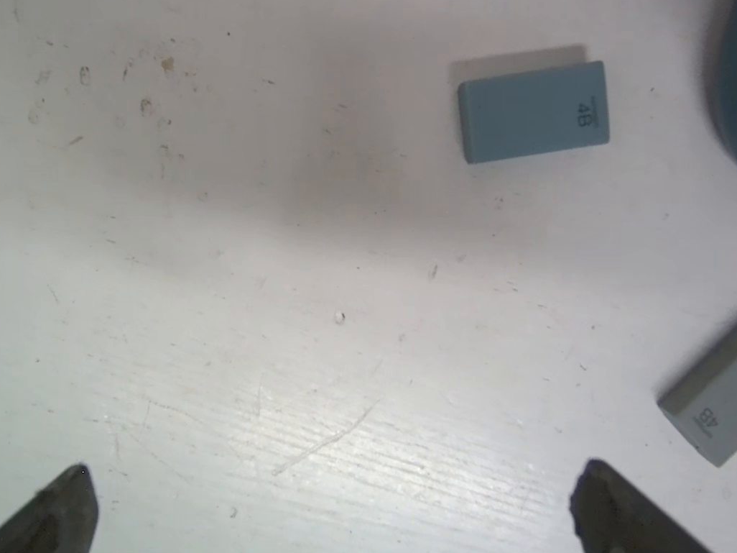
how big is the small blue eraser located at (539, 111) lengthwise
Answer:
It's about 5 cm long.
